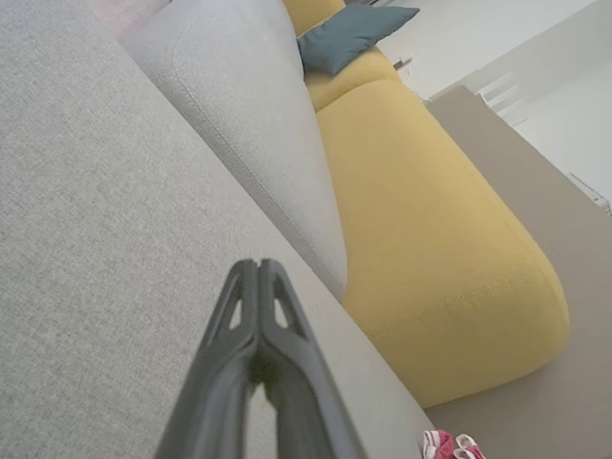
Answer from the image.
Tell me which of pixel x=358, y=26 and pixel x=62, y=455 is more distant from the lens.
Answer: pixel x=358, y=26
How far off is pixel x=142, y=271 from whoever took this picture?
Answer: 0.24 m
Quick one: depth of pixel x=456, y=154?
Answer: 1.15 m
